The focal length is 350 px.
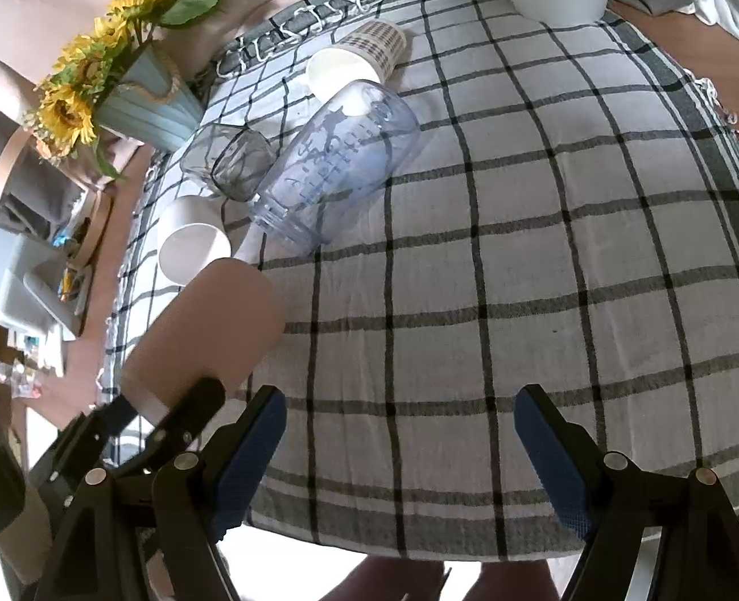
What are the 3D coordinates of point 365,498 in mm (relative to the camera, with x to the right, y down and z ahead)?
(-4, 118, 187)

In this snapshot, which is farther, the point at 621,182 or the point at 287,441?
the point at 287,441

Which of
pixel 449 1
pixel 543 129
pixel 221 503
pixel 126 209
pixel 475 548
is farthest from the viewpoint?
pixel 126 209

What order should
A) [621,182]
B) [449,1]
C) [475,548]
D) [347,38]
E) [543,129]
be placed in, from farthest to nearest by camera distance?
[449,1]
[347,38]
[543,129]
[621,182]
[475,548]

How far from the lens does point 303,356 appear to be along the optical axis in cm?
23.5

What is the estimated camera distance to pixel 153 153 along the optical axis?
0.498 m

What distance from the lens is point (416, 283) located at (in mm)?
214

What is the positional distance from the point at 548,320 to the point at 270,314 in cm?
16.5

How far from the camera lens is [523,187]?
0.660 feet

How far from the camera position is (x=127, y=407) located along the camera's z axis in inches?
6.74

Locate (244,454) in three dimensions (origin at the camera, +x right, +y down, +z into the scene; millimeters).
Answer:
(-34, 40, 82)

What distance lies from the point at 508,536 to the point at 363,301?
168mm

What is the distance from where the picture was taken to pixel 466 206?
21.5 centimetres

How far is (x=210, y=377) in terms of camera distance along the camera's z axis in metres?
0.178

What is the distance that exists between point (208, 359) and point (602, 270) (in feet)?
0.743

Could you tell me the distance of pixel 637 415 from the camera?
0.135m

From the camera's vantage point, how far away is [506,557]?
14.3 centimetres

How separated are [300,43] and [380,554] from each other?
0.586 m

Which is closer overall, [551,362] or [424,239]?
[551,362]

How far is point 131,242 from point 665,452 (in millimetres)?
619

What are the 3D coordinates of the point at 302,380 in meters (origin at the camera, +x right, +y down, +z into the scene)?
(-0.046, 0.054, 0.230)

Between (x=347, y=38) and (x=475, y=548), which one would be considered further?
(x=347, y=38)

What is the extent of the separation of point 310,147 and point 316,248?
79 millimetres
